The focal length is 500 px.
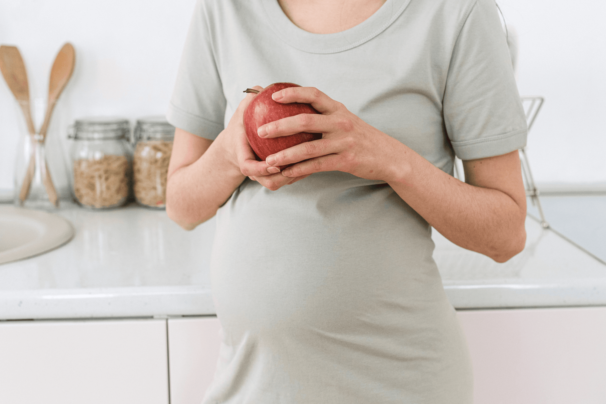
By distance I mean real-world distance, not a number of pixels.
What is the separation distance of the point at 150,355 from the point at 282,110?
51 centimetres

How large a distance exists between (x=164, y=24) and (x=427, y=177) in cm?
93

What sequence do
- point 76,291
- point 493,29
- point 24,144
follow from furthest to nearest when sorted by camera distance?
1. point 24,144
2. point 76,291
3. point 493,29

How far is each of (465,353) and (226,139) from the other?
402 mm

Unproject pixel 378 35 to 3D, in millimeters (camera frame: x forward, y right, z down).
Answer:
(574, 87, -192)

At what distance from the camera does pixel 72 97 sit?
4.14 feet

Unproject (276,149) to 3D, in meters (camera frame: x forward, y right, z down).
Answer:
(0.49, -0.03, -0.05)

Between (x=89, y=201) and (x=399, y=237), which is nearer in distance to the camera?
(x=399, y=237)

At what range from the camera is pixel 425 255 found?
60cm

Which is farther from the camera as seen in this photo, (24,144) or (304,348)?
(24,144)

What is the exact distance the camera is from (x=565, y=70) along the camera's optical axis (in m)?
1.23

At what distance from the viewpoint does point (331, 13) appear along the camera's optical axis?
2.00 ft

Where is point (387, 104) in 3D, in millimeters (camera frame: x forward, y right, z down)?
(578, 98, -113)

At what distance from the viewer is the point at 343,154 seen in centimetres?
48

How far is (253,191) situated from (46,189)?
82 centimetres

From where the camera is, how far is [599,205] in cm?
120

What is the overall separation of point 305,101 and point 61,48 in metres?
1.00

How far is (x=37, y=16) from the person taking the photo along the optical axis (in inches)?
47.8

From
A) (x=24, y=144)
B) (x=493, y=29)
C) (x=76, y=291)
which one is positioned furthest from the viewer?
(x=24, y=144)

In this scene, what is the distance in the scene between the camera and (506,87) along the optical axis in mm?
562

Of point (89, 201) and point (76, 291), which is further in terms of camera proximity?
point (89, 201)

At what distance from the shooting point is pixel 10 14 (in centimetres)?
121

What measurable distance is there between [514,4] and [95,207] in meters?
1.12
